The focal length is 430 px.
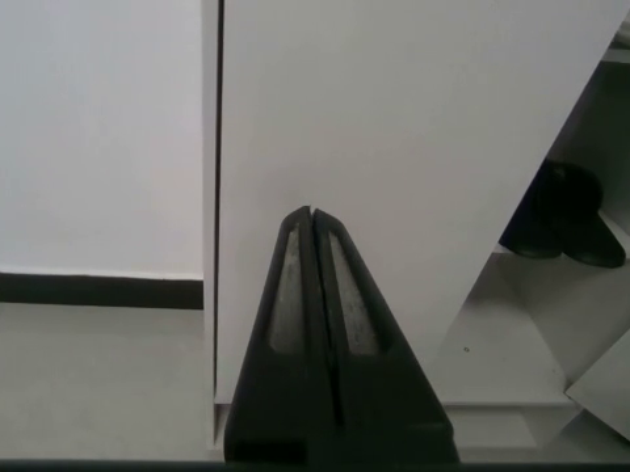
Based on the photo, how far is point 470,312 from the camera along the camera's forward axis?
773mm

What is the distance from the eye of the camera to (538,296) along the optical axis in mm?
785

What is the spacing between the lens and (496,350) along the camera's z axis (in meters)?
0.726

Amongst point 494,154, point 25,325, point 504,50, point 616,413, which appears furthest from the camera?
point 25,325

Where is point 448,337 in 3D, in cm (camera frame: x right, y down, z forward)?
(21.6, 16.8, 72.7)

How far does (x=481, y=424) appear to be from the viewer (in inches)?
30.39

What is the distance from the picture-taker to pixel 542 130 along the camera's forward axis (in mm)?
359

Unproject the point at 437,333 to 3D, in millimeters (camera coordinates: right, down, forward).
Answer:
(141, 115, 514)

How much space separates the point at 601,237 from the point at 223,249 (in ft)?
1.543

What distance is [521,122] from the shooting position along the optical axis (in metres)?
0.351

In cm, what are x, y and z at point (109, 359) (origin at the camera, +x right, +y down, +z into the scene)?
(-37.5, 22.5, 74.2)

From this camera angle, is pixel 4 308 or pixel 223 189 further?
pixel 4 308

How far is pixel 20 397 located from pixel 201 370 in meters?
0.302

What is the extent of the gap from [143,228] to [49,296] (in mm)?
254

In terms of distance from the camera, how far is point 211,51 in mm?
273

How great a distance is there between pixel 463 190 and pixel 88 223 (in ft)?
2.034

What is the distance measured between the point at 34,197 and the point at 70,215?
0.061 m

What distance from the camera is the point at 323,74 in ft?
0.992

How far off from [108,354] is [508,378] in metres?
0.682

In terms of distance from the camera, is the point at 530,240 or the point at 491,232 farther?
the point at 530,240

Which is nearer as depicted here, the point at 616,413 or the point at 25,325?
the point at 616,413

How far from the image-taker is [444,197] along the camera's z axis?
0.388 metres

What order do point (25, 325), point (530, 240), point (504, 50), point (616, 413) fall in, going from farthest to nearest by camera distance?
point (25, 325)
point (616, 413)
point (530, 240)
point (504, 50)
